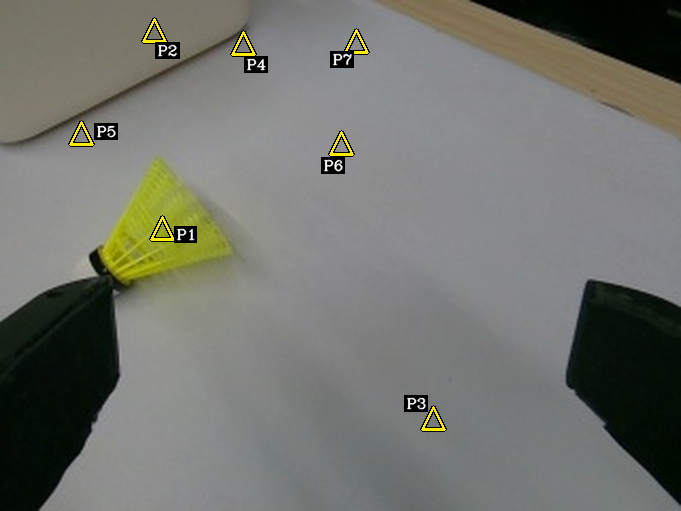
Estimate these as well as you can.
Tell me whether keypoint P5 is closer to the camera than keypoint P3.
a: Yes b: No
b: No
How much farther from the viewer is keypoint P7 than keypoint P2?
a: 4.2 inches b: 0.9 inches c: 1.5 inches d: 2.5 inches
d: 2.5 inches
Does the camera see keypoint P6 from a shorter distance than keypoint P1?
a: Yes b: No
b: No
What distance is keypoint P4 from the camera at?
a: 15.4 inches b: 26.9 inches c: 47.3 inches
a: 15.4 inches
